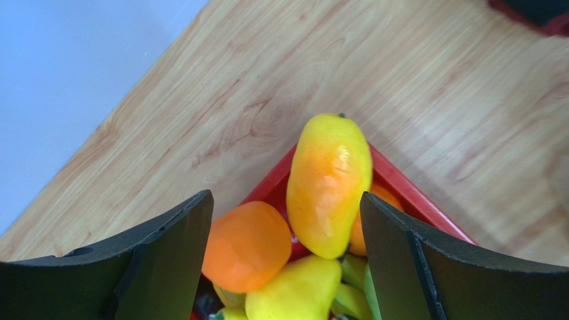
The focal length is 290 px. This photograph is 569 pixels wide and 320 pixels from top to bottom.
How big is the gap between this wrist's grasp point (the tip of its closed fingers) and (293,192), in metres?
0.082

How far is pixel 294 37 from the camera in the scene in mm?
331

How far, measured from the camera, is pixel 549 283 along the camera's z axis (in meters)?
0.044

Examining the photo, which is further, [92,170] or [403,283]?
[92,170]

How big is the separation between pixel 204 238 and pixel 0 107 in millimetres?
313

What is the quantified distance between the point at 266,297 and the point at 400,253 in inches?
6.04

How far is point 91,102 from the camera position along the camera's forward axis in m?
0.350

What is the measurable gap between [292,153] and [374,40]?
6.54 inches

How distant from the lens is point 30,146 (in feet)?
1.130

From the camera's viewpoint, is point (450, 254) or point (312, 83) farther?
point (312, 83)

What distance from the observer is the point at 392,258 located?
0.104 meters

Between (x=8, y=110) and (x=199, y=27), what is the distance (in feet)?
0.723

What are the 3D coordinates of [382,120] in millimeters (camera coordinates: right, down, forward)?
(104, -47, 320)

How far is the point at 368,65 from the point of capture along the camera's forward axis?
31.9 centimetres

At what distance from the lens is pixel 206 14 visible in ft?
1.137

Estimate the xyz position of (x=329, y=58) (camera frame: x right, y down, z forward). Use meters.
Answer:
(0.047, -0.118, 0.326)

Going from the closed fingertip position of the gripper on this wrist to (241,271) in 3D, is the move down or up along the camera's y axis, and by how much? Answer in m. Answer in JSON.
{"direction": "down", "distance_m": 0.060}

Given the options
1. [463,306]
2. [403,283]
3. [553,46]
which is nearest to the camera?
[463,306]

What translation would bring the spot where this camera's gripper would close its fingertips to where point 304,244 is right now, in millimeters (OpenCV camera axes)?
(14, 48, 86)

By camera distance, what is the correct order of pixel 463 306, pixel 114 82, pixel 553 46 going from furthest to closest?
pixel 114 82
pixel 553 46
pixel 463 306

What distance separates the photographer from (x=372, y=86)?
0.320 meters

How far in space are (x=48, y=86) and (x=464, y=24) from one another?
0.446 meters

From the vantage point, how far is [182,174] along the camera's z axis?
0.366 meters

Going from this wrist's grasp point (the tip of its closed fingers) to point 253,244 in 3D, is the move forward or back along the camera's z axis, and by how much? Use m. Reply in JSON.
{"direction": "forward", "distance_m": 0.065}

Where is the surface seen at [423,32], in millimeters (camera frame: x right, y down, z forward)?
(145, -140, 307)

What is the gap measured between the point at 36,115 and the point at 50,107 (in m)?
0.016

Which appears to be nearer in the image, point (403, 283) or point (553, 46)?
point (403, 283)
